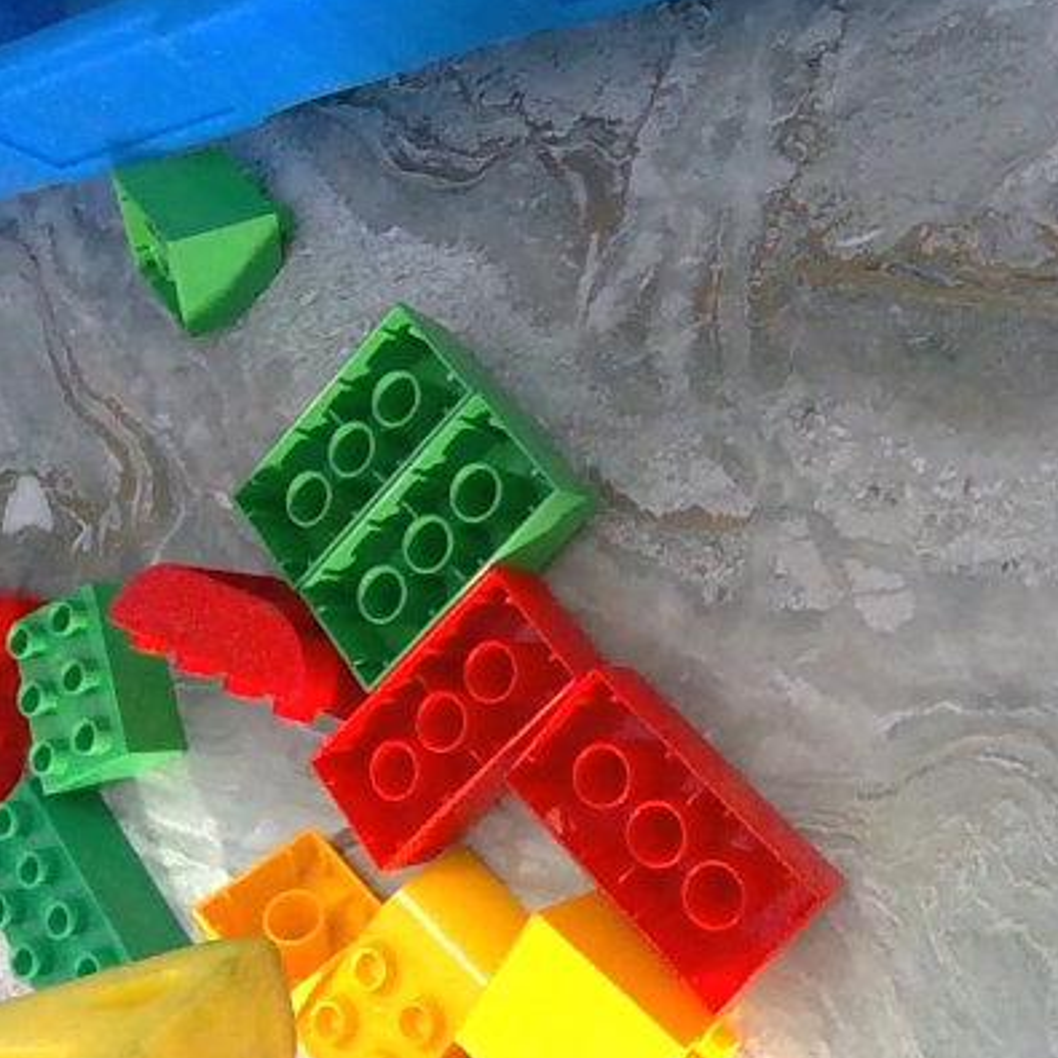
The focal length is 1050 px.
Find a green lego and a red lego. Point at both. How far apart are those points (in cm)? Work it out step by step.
Green lego: pixel (100, 705), depth ≈ 26.5 cm
Red lego: pixel (421, 759), depth ≈ 22.5 cm
Offset across the image ≈ 9.3 cm
Depth offset = 26.5 − 22.5 = 4.0 cm
Total distance = √(offset across the image² + depth offset²) = √(9.3² + 4.0²) = 10.1 cm
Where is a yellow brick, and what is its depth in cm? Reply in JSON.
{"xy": [587, 1029], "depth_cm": 19.3}
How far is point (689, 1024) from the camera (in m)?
0.193
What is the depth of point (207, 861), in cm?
27.2
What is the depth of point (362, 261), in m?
0.271
